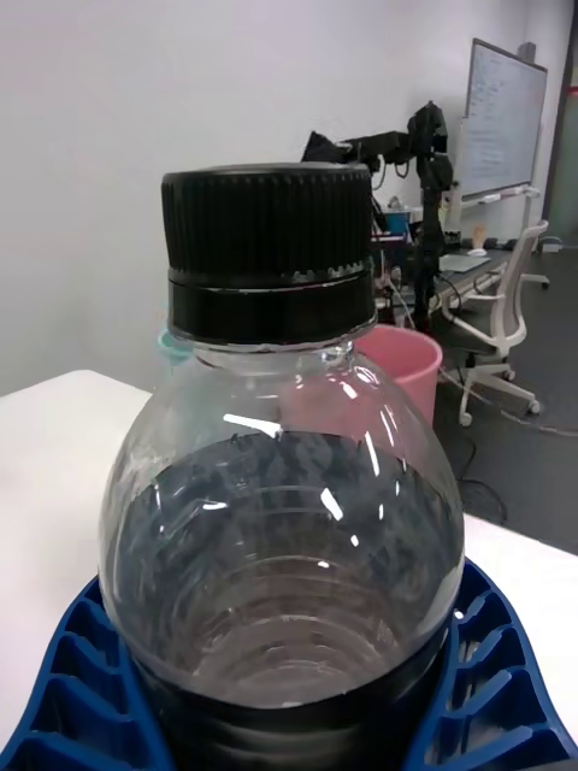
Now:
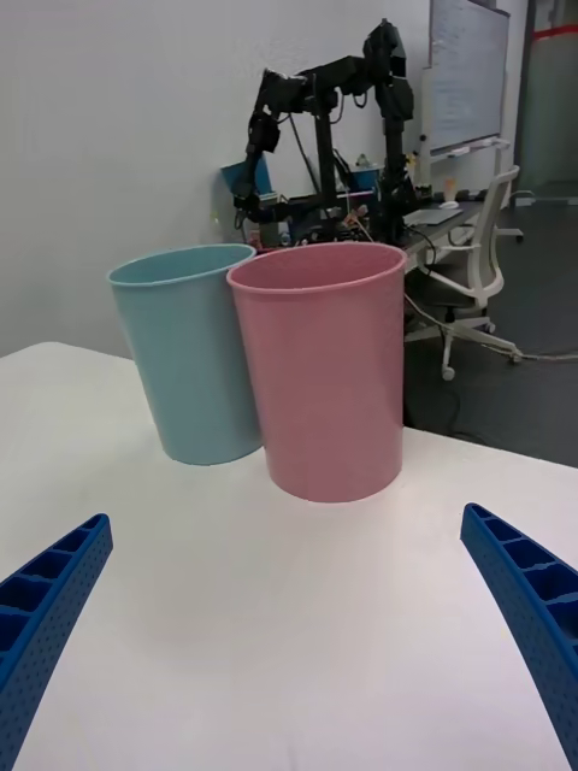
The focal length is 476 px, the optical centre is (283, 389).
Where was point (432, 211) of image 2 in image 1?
[460, 257]
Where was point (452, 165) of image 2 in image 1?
[482, 212]
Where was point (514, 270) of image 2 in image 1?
[538, 317]
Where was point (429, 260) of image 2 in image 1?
[453, 305]
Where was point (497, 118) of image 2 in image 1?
[530, 168]
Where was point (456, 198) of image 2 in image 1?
[484, 245]
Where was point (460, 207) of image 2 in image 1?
[488, 255]
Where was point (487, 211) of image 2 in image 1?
[514, 263]
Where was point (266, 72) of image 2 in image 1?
[313, 134]
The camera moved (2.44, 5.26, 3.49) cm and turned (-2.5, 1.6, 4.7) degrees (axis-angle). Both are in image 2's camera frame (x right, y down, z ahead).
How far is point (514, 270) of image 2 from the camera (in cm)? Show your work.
Match in image 1: (538, 317)
Lens distortion: small
With the camera's turn undone = (538, 317) rotated by (2.5, -1.6, -4.7) degrees = (516, 277)
Disparity in y = 277 - 270 = 7 px, too small to triangulate
Estimated depth: about 372.7 cm
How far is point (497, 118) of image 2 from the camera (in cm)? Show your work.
Match in image 1: (530, 168)
Lens distortion: small
With the camera's turn undone = (530, 168) rotated by (2.5, -1.6, -4.7) degrees = (499, 126)
Disparity in y = 126 - 118 = 8 px, too small to triangulate
Estimated depth: about 407.1 cm
